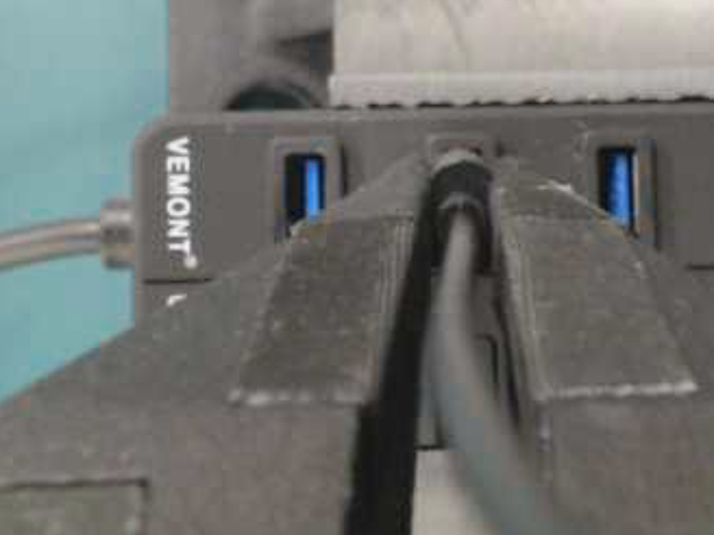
Estimate, in the real 3D scene, the distance from the spot at pixel (355, 157) to the spot at pixel (133, 177). I need it in meters.
0.030 m

does the spot at pixel (395, 7) exceed 0.4 m in distance from the camera
no

Would the spot at pixel (355, 157) be more than 0.33 m from the camera in this shot?
no

Of the spot at pixel (447, 505) and the spot at pixel (81, 42), which lies nearer to the camera?
the spot at pixel (447, 505)

Tell me the distance between the camera and the spot at pixel (133, 177). I need it in meters.
0.191 m

Give me the depth of the spot at pixel (527, 22). I need it in meters.
0.190 m

does the camera sit more than 0.087 m from the spot at pixel (279, 205)
yes

